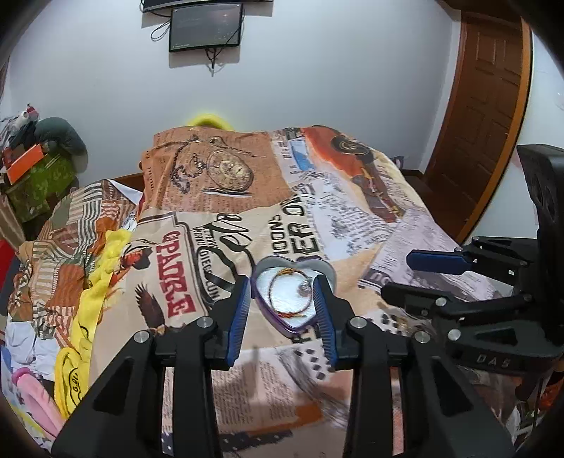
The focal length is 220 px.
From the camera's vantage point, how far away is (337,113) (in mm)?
1365

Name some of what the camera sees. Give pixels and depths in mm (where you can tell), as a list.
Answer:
- printed newspaper-style bedspread (246, 218): 414 mm
- silver ring (303, 287)
- red-and-gold thread bracelet (270, 294)
- purple heart-shaped tin (326, 273)
- wooden door (486, 105)

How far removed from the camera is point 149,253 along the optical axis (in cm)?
26.9

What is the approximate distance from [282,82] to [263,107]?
0.676 ft

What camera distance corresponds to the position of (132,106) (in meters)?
0.922

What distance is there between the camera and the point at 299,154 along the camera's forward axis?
695 mm

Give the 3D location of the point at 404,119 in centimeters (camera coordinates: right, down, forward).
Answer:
(106.3, -94.3, 150.8)

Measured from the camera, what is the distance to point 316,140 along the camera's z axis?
0.717 meters

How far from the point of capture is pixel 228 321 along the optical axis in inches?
3.19

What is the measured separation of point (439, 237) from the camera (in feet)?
1.189

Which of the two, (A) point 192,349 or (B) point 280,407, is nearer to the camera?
(A) point 192,349

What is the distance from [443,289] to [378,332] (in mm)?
290

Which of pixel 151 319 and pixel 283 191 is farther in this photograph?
pixel 283 191

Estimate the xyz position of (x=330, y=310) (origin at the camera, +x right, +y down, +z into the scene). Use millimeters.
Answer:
(21, 36, 87)

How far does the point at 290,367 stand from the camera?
19.6 cm

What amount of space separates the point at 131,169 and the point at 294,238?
1.420m

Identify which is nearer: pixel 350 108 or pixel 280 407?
pixel 280 407

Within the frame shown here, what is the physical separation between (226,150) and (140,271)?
426 millimetres
